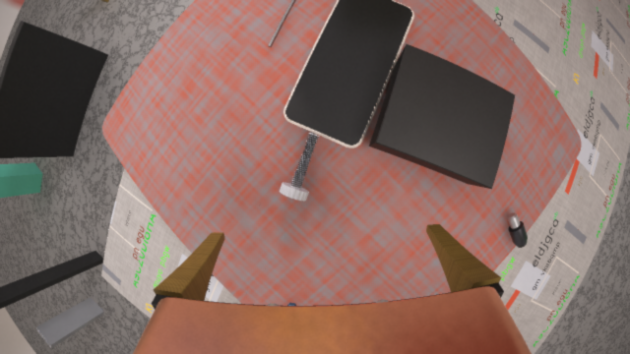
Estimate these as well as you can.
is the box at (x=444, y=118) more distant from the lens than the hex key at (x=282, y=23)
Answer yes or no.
no
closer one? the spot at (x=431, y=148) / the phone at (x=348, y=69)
spot at (x=431, y=148)
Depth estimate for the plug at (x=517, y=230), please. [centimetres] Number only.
20.3
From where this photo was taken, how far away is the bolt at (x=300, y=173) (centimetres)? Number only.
22.1
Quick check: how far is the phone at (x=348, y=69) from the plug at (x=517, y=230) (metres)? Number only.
0.219
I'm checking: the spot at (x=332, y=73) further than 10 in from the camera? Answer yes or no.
no
